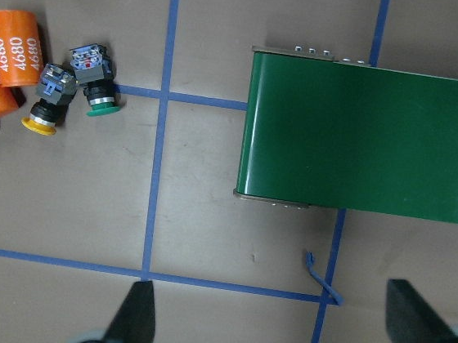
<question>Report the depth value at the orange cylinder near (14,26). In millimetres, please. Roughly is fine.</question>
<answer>roughly 406 millimetres</answer>
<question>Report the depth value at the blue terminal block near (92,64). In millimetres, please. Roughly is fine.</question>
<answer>roughly 423 millimetres</answer>
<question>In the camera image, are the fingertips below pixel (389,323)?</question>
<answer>no</answer>
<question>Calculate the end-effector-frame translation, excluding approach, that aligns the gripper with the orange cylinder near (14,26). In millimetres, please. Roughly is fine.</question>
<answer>left 258 millimetres, then up 162 millimetres</answer>
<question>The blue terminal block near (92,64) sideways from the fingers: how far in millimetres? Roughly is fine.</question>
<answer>left 181 millimetres</answer>
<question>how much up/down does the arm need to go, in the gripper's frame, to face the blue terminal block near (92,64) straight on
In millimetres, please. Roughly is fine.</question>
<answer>up 123 millimetres</answer>
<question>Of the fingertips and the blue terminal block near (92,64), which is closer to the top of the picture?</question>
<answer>the blue terminal block near (92,64)</answer>
